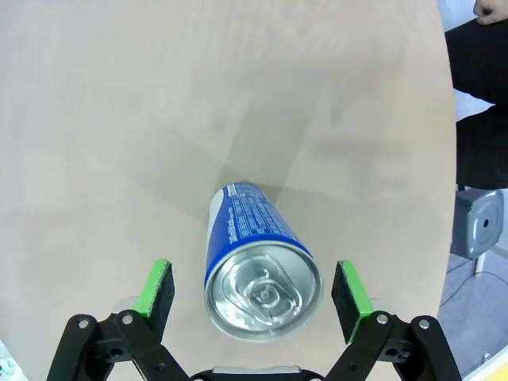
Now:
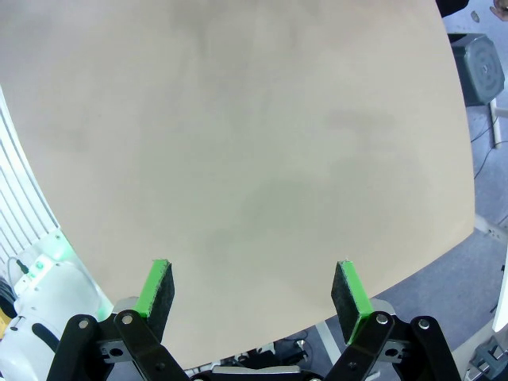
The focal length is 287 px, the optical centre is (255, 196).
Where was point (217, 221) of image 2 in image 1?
out of view
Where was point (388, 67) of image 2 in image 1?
hidden
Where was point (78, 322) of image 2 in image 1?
on the gripper
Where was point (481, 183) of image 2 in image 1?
[450, 307]
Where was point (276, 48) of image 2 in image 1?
[237, 351]
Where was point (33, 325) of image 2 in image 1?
out of view
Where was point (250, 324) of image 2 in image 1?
out of view
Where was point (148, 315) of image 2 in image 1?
on the gripper
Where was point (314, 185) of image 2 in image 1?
out of view
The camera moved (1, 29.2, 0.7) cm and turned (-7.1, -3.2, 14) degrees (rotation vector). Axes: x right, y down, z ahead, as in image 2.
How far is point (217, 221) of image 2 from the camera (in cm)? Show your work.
Match in image 1: out of view, so can't triangulate
Estimated depth: about 33.9 cm
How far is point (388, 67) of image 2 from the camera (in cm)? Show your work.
Match in image 1: hidden, so can't triangulate
Estimated depth: about 30.9 cm
